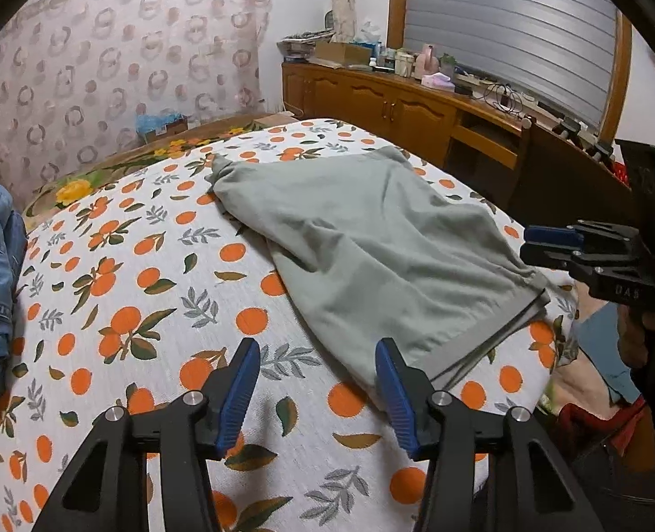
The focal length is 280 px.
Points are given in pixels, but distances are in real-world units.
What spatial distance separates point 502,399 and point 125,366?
0.250 m

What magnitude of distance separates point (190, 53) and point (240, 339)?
213.2 centimetres

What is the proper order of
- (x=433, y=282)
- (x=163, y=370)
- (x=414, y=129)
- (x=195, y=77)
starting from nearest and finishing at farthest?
(x=163, y=370) < (x=433, y=282) < (x=414, y=129) < (x=195, y=77)

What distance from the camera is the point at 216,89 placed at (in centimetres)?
164.6

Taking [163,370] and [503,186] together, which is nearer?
[163,370]

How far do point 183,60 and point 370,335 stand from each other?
2.155 metres

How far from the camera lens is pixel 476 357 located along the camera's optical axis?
0.159 m

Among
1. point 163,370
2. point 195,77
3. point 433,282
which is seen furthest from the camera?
point 195,77

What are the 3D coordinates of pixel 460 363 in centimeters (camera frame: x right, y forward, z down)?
(8.3, 15.1, 5.9)

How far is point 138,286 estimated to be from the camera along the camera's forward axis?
18.6cm

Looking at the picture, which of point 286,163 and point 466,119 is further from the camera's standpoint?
point 466,119

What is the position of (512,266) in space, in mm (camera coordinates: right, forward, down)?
(159, 203, -2)

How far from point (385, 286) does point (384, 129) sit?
1514 mm

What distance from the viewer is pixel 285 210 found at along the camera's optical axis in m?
0.214

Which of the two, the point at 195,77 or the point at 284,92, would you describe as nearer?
the point at 195,77

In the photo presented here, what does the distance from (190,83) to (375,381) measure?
2169mm

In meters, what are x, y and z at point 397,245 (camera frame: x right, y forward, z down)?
(0.054, 0.210, -0.016)

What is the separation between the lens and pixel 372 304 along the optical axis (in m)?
0.169

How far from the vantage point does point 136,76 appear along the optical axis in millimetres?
1215

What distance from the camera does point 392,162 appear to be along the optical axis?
0.320 meters

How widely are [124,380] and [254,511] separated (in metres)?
0.114

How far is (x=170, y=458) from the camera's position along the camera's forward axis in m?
0.046

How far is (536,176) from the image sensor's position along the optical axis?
0.597 metres
